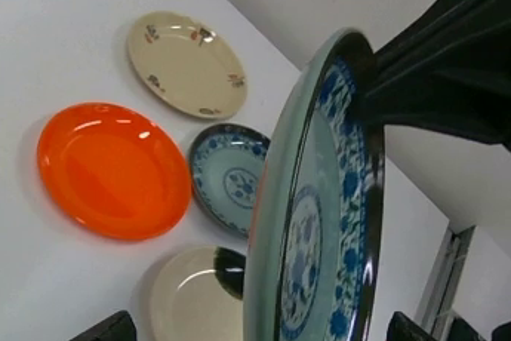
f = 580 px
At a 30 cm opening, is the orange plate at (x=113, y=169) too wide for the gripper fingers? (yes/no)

No.

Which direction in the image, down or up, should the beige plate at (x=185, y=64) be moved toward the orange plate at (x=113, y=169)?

down

